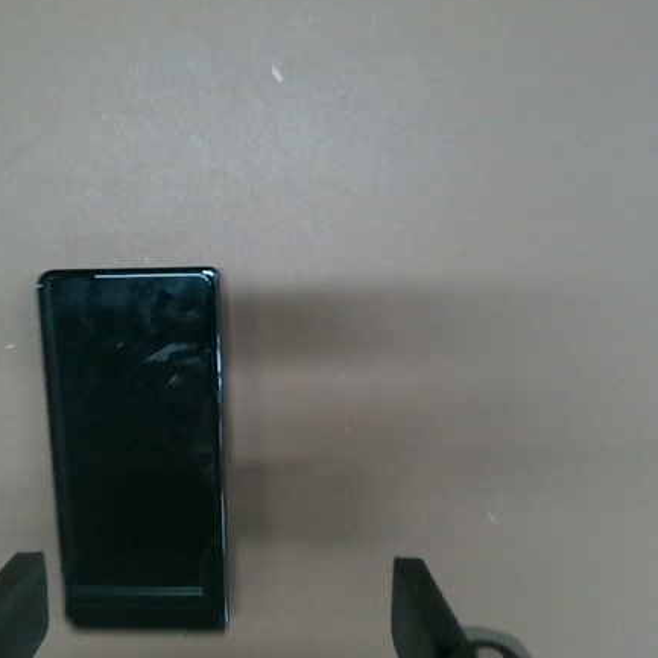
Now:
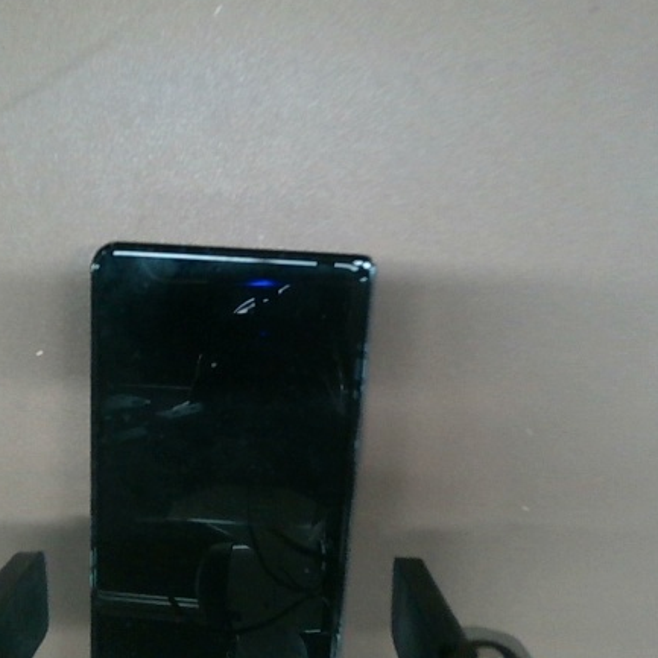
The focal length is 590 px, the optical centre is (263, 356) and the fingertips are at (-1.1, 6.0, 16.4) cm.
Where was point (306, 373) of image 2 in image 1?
[190, 361]
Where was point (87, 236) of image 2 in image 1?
[34, 267]
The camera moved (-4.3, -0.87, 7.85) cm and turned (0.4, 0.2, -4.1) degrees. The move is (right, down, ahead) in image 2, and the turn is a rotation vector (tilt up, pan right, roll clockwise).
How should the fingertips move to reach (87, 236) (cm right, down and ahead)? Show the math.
Same point in image 1: (34, 267)
Lens distortion: small
Corrected for the turn = (34, 267) rotated by (-0.4, -0.2, 4.1) degrees = (39, 255)
Disparity in x = 39 - 87 = -48 px
Pixels from centre = 39 - 263 = -224 px
Depth = (focal length · move right - pixels from centre · move ahead) / disparity = (590 · (-4.3) - (-224) · 7.85) / (-48) = (-2537 - (-1758.4)) / (-48) = -778.6 / (-48) = 16.2 cm
Right of the camera = (x - centre x) · depth / focal length = (87 - 263) · 16.2 / 590 = -4.8 cm
Down from the camera = (y - centre y) · depth / focal length = (236 - 356) · 16.2 / 590 = -3.3 cm
Offset = (right, down, depth) - fingertips = (-4.8, -3.3, 16.2) - (-1.1, 6.0, 16.4) = (-3.7, -9.3, -0.2) cm
Between the fingers? no
